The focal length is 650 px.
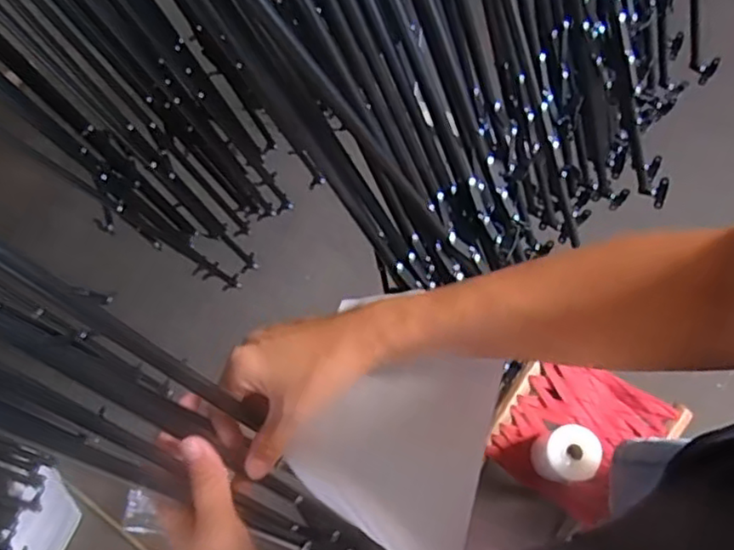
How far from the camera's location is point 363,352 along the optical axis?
367 millimetres

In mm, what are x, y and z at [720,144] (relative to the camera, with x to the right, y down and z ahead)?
(805, -298, 1480)

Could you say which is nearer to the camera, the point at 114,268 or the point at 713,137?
the point at 114,268

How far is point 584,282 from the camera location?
1.119ft

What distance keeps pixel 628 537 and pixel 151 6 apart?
27.06 inches

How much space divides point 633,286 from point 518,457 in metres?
0.77

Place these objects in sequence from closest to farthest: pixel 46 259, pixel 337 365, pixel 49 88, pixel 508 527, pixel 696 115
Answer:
pixel 337 365 → pixel 49 88 → pixel 508 527 → pixel 46 259 → pixel 696 115

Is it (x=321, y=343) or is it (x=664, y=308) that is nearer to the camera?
(x=664, y=308)

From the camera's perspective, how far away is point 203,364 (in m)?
1.42

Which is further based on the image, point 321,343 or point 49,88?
point 49,88

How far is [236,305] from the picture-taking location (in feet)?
4.71

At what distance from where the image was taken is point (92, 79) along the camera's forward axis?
0.73m

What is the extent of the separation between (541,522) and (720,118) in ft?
3.25

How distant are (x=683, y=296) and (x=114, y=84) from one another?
66.1 cm

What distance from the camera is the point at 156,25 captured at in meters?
0.74

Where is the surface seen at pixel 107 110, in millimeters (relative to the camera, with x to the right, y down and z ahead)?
(-302, -192, 763)

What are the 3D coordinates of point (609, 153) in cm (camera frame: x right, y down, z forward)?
(29.3, -14.7, 78.7)

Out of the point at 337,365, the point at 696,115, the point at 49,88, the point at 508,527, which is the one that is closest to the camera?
the point at 337,365

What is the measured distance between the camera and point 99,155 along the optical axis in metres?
0.81

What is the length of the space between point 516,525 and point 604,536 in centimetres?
82.1

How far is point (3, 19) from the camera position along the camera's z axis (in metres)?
0.65

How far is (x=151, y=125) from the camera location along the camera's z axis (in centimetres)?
80.2

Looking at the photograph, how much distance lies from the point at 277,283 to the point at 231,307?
0.12 meters
